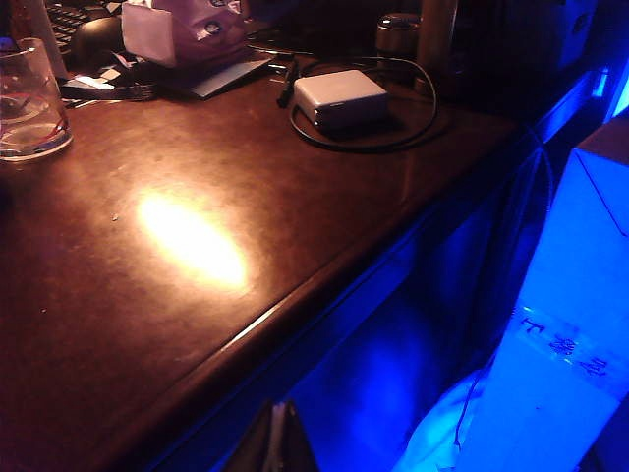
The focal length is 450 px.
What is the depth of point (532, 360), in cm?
45.6
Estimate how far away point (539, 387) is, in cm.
46.5
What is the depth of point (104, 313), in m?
0.255
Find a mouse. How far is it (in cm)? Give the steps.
Position in the image: (96, 38)
Endpoints: (94, 19), (99, 66)
Span in the image = sqrt((99 - 94)^2 + (66 - 19)^2) = 47 px
Actual span ≈ 6.8 cm
Depth = focal length * actual span / span in the image = 450 * 6.8 / 47 = 65.1 cm
